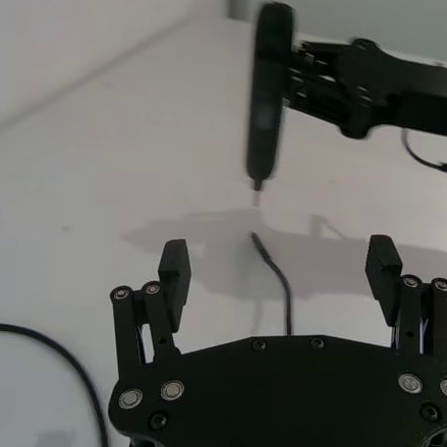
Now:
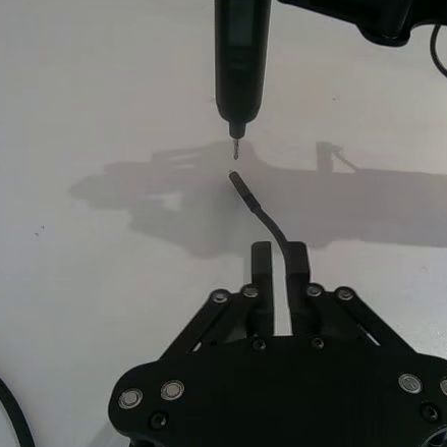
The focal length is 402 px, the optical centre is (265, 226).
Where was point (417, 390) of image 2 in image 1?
on the gripper
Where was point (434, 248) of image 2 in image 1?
hidden
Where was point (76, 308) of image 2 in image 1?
hidden
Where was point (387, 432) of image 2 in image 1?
on the gripper
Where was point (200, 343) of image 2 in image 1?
on the gripper
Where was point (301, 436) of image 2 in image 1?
on the gripper
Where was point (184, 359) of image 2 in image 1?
on the gripper
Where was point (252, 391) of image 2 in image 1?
on the gripper
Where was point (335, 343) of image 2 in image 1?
on the gripper
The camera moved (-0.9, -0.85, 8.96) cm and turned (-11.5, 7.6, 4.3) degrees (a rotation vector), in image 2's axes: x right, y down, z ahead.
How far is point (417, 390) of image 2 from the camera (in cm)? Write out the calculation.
Match in image 1: it moves with the camera, so can't triangulate
Depth ≈ 10.3 cm
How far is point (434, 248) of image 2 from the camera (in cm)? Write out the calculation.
Match in image 1: hidden, so can't triangulate
Depth ≈ 29.0 cm
